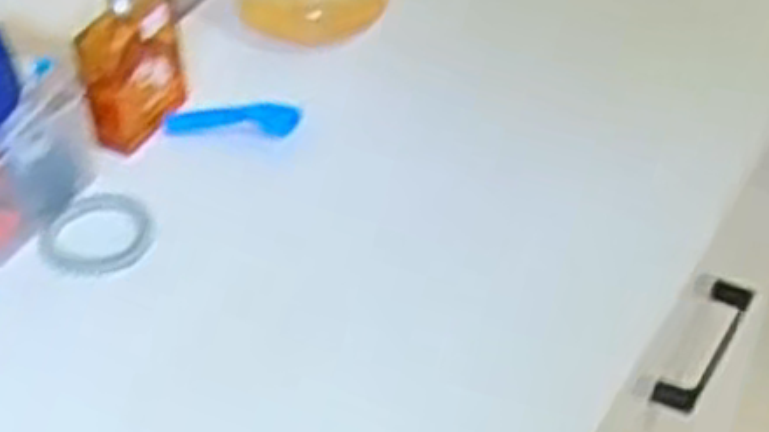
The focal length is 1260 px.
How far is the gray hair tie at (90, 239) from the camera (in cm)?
69.0
